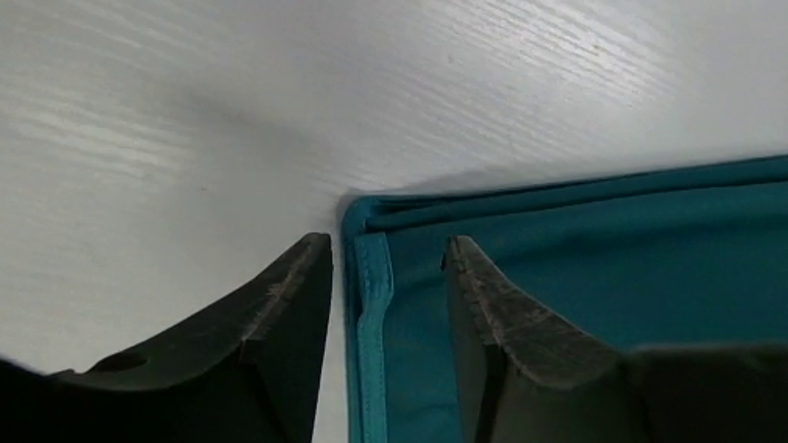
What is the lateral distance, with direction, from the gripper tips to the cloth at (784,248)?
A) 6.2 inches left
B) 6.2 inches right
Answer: B)
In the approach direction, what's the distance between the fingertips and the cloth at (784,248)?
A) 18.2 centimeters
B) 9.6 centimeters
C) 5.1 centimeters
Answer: C)
